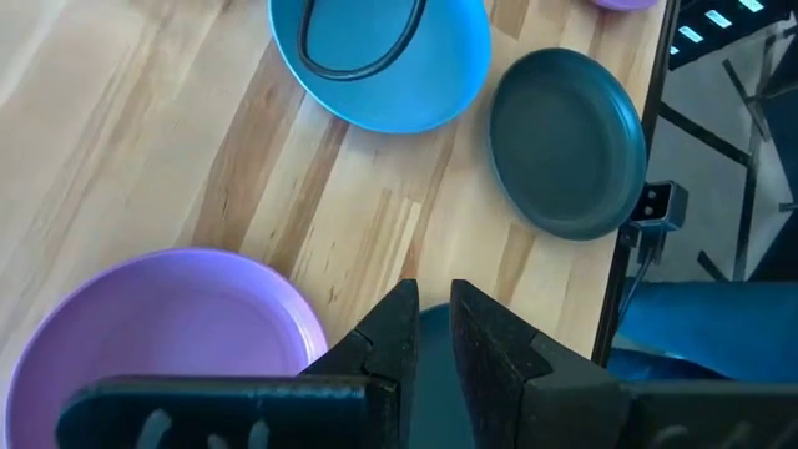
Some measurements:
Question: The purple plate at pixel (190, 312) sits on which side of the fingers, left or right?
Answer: left

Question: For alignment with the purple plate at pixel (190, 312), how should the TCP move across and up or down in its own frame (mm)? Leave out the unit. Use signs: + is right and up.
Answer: (-168, -105)

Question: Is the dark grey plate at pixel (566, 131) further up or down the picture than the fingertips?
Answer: up

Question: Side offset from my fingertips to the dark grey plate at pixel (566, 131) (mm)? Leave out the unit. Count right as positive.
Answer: 166

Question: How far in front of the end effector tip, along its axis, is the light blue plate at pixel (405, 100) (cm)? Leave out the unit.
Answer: 29.5

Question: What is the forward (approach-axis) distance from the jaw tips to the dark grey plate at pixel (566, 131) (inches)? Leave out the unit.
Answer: 13.6

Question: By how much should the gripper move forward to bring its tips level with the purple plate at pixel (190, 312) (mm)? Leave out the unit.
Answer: 162

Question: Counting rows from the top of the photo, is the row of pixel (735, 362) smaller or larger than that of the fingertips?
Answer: larger

